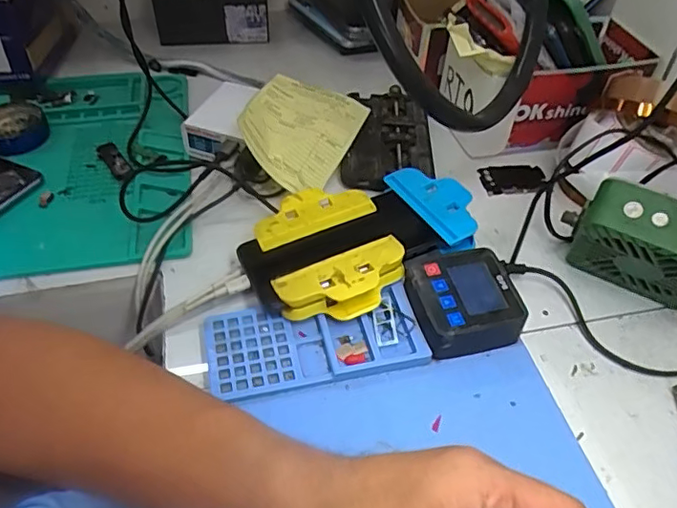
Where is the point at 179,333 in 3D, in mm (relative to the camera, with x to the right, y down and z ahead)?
(-118, 59, 399)

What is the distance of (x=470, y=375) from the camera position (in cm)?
37.4

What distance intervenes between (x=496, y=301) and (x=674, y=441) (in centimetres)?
14.3

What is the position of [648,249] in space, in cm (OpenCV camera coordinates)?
(21.0, -0.3, 37.3)

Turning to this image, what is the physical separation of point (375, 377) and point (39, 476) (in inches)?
8.38

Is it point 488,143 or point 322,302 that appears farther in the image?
point 488,143

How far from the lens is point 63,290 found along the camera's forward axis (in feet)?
1.425

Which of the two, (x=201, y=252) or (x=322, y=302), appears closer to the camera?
(x=322, y=302)

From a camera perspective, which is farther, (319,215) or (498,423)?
(319,215)

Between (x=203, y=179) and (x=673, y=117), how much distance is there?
1.330 feet

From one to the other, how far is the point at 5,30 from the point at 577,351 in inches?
25.57

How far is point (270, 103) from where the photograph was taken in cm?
53.3

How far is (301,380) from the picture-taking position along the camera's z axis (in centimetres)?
36.2

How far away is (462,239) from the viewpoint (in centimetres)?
41.0

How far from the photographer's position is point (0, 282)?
42.9 cm

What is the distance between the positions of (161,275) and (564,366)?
0.315 metres

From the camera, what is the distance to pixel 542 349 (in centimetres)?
40.2

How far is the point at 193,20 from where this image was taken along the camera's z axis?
727mm

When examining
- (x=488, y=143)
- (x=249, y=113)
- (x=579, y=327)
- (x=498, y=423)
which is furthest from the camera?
(x=488, y=143)

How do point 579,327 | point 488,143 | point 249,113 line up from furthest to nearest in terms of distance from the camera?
point 488,143 → point 249,113 → point 579,327

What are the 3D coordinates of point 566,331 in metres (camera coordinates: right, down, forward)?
(0.172, 0.059, 0.415)

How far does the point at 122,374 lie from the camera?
313 millimetres

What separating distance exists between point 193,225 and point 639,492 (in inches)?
14.91
